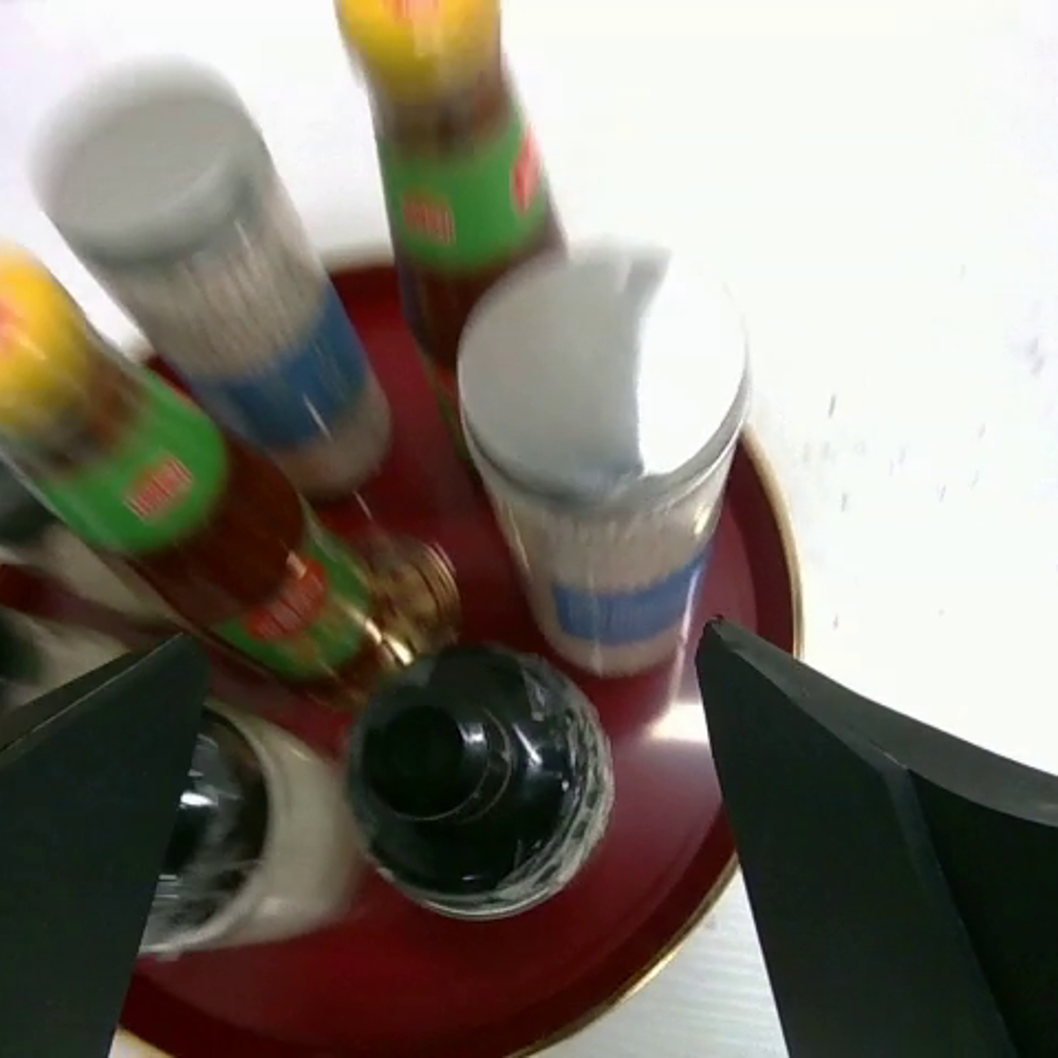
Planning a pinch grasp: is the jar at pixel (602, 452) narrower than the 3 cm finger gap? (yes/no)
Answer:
no
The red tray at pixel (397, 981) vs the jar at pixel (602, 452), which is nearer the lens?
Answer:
the jar
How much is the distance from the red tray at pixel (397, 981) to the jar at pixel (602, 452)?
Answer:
19.8 cm
